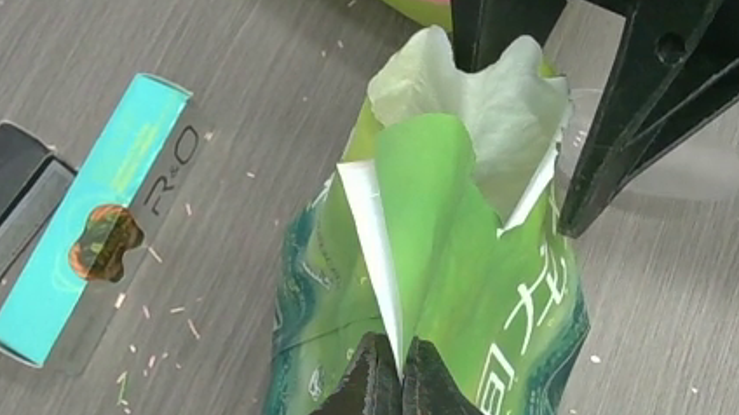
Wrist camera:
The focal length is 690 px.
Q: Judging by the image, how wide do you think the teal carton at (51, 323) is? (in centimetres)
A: 6.0 cm
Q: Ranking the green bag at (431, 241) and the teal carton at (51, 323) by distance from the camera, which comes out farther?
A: the teal carton
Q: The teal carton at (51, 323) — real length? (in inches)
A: 7.4 in
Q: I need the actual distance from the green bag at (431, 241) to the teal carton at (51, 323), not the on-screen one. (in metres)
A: 0.319 m
